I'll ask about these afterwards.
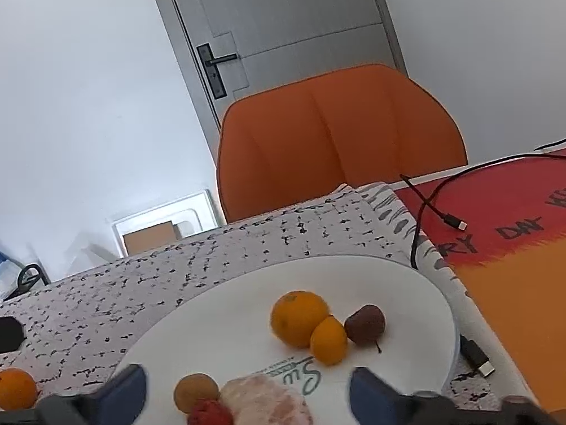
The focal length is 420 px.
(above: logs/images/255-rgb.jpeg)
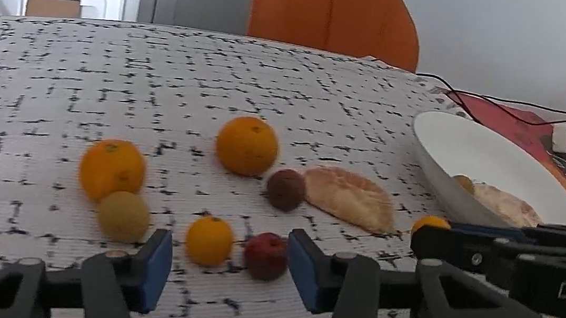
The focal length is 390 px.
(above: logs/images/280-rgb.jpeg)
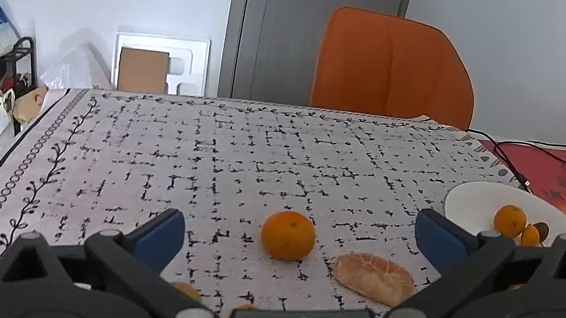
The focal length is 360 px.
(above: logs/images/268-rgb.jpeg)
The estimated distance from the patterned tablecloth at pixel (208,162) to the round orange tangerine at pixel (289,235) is 15.3 cm.
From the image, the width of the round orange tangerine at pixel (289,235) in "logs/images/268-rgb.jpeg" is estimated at 4.4 cm.
